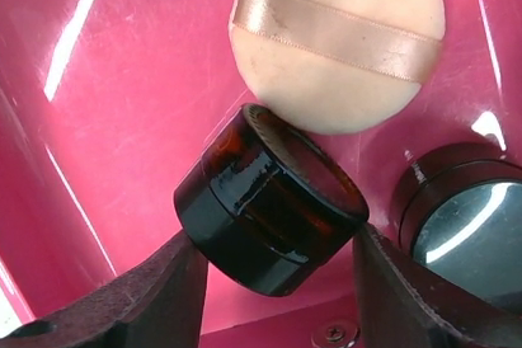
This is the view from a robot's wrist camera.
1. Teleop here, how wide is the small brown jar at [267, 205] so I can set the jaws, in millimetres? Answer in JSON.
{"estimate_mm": 43}
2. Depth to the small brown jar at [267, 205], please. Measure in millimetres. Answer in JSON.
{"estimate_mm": 120}
